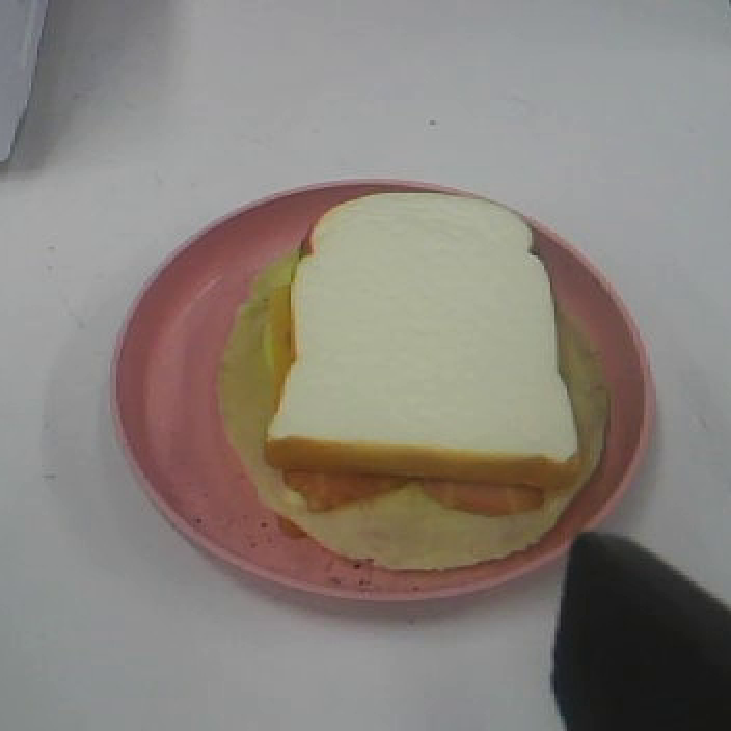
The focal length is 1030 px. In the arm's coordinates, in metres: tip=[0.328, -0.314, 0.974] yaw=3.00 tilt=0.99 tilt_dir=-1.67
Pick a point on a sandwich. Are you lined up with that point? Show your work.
Sandwich: pixel (424, 352)
Where the gripper would land if it went straight down: below the picture
Offset right in the picture ≈ 0.058 m
Offset up in the picture ≈ 0.182 m
Picture right, in the arm's axes = (cos(yaw), sin(yaw)) = (cos(3.00), sin(3.00)) = (-0.990, 0.141)
Picture up, in the arm's axes = (-sin(yaw), cos(yaw)) = (-0.141, -0.990)
Move = offset right × picture right + offset up × picture up = 0.058 × (-0.990, 0.141) + 0.182 × (-0.141, -0.990) = (-0.083, -0.172) m
Target = tip + move = (0.328, -0.314) + (-0.083, -0.172) = (0.245, -0.486) m
Length of the move = √((-0.083)² + (-0.172)²) = 0.191 m
Lined up (within 0.02 m)? 0.191 ≥ 0.02, so no
